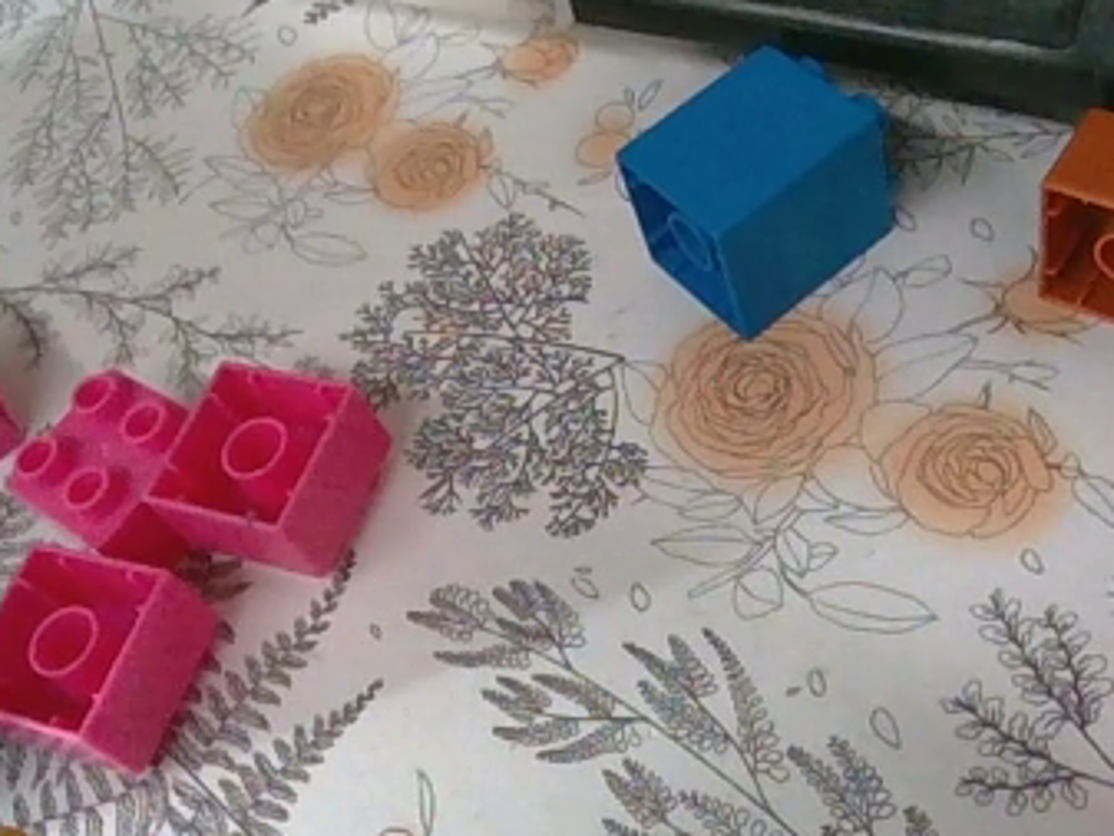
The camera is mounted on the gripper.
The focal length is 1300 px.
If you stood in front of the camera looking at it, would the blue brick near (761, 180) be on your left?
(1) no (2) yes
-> 2
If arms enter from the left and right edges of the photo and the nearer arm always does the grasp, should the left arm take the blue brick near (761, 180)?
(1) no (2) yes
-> 1
